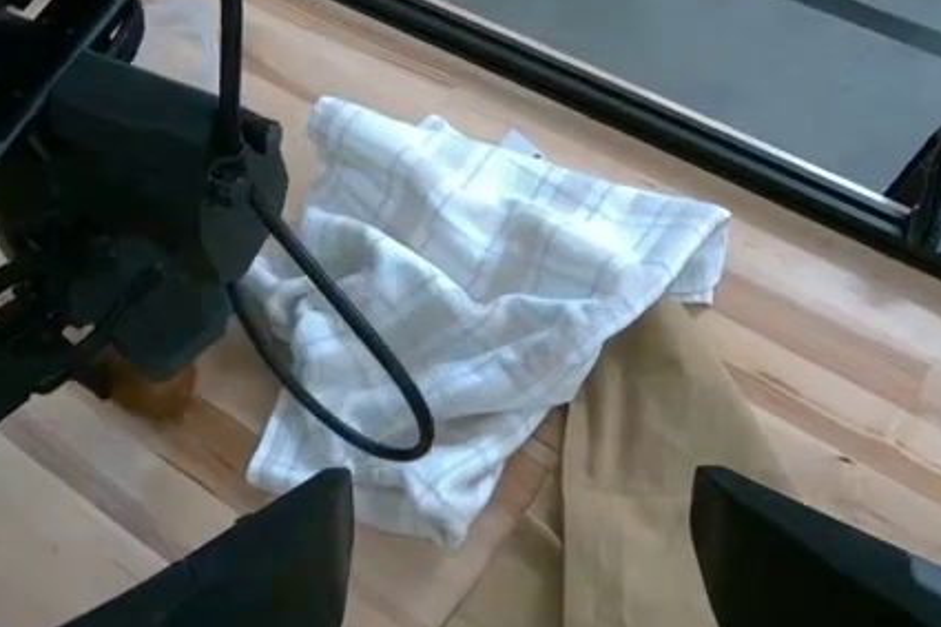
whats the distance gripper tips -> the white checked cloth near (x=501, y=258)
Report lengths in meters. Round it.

0.33 meters

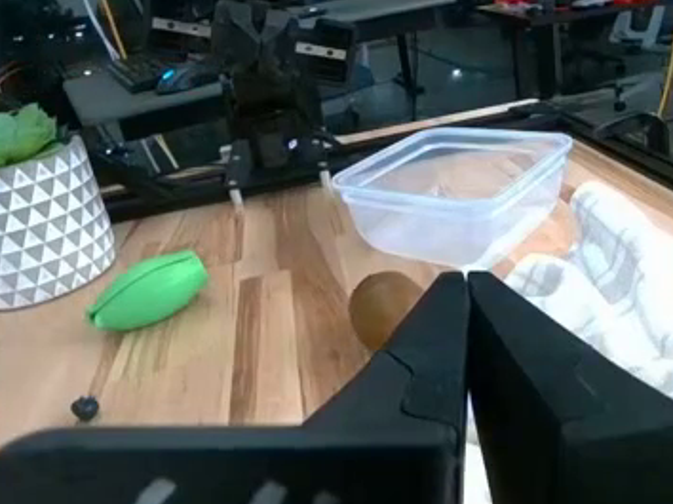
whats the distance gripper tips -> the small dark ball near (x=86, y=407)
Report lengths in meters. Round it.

0.37 meters

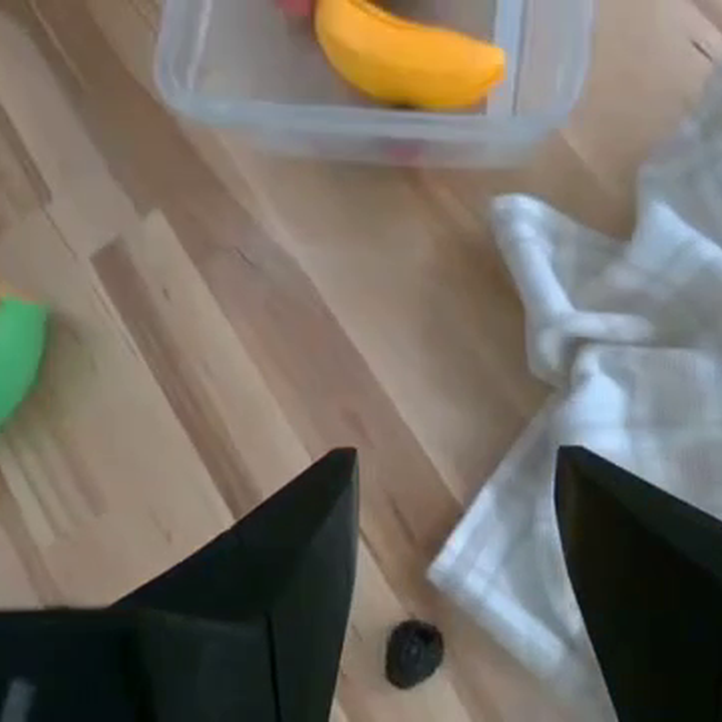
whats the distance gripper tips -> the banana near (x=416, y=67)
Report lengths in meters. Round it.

0.23 meters

